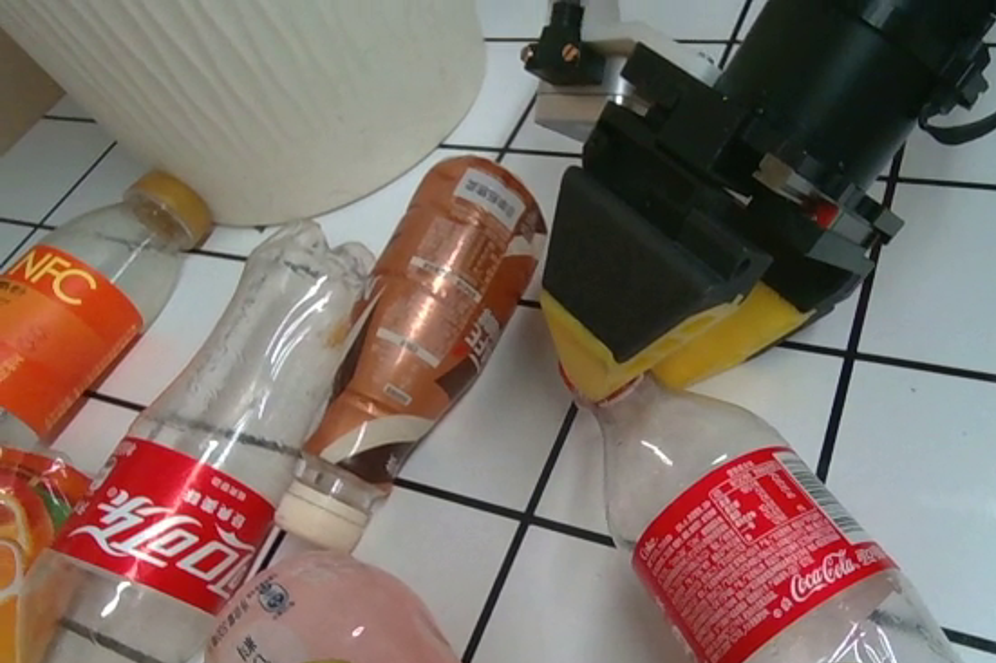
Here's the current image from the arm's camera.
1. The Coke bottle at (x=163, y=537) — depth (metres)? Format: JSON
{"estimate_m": 0.242}
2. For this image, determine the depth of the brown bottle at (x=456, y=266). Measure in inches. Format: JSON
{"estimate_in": 10.8}
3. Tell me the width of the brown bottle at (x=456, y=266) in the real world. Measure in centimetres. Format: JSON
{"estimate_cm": 4.5}
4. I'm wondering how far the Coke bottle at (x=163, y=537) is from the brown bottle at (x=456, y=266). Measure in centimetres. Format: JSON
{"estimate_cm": 14.1}
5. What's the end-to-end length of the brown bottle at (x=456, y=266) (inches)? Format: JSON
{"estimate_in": 6.4}
